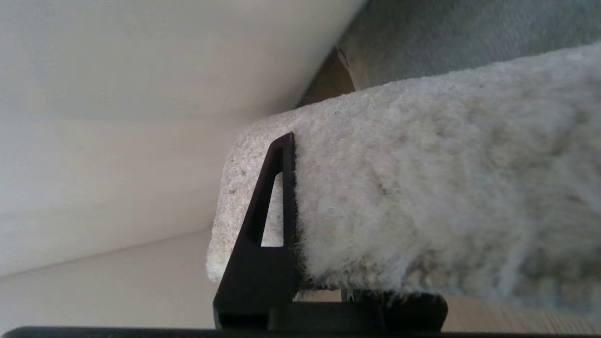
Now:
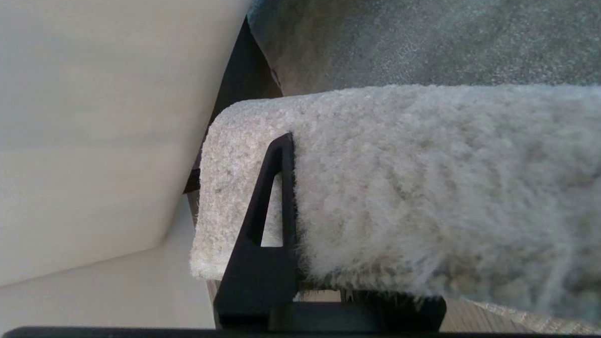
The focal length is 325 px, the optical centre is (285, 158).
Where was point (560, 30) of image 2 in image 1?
out of view
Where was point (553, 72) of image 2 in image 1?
out of view
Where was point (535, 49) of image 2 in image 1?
out of view
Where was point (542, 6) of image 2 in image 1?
out of view
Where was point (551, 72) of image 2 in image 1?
out of view
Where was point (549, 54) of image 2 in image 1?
out of view
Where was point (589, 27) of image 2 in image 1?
out of view
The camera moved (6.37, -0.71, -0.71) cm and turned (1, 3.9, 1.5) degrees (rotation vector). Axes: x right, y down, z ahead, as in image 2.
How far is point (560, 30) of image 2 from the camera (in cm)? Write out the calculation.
Same point in image 1: out of view, so can't triangulate
Depth ≈ 19.5 cm
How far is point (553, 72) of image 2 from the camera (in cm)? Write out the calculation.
Same point in image 1: out of view, so can't triangulate
Depth ≈ 19.9 cm
